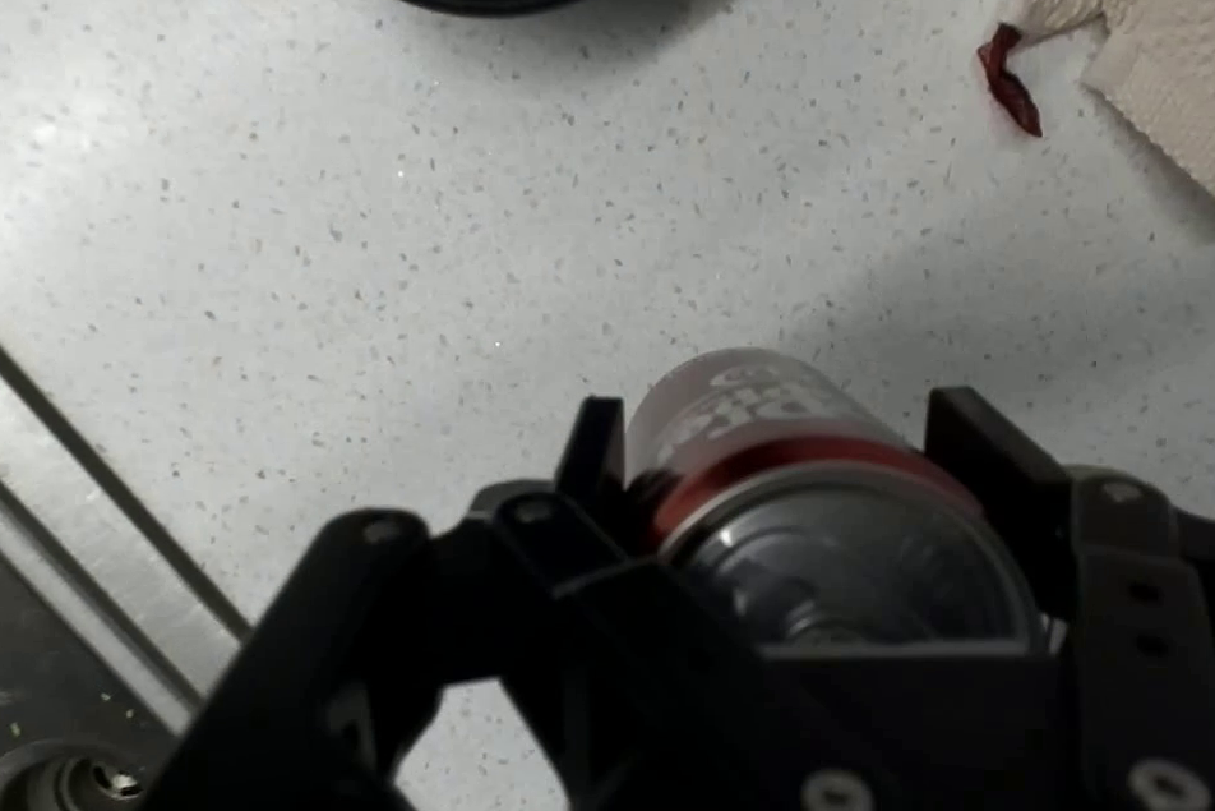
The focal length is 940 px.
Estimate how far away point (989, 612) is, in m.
0.126
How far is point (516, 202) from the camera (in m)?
0.292
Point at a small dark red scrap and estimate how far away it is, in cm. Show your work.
Position in the image: (1008, 82)
Opposite edges: (996, 28), (1016, 124)
Span in pixels = √((1016 − 996)² + (124 − 28)²) = 98 px
Actual span ≈ 3.0 cm
Depth = focal length × actual span / span in pixels = 940 × 3.0 / 98 = 28.8 cm
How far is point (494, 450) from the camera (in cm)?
31.0
